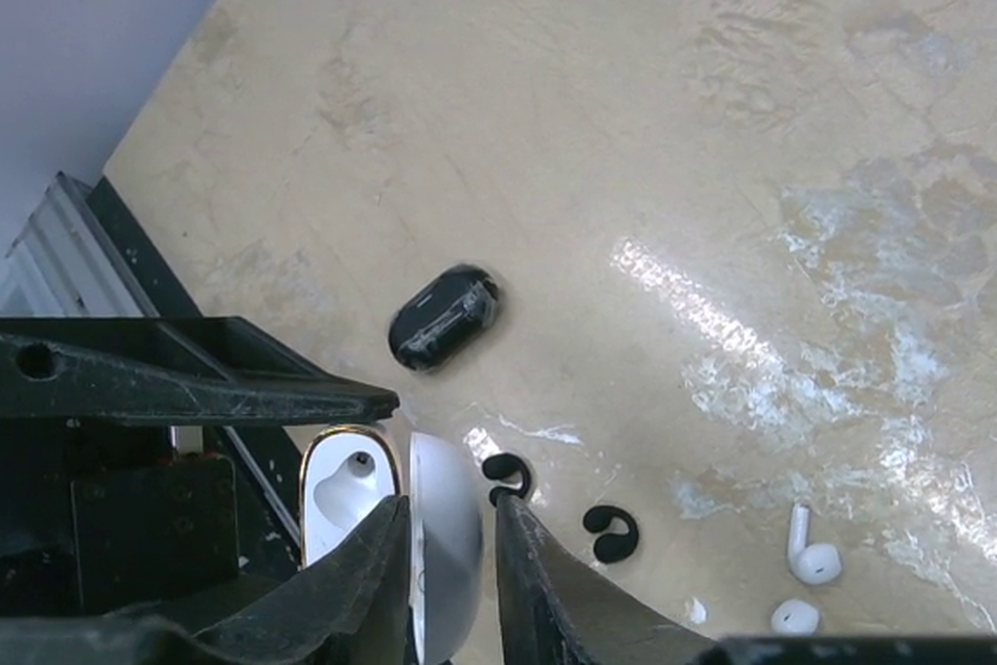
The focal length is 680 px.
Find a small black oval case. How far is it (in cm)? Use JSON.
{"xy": [452, 310], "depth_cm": 34.9}
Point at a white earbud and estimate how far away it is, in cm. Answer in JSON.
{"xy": [817, 563], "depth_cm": 26.0}
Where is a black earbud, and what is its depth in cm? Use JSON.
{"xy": [613, 546], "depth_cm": 30.2}
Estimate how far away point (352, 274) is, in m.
0.419
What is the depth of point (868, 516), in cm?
26.3
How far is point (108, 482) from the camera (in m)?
0.189
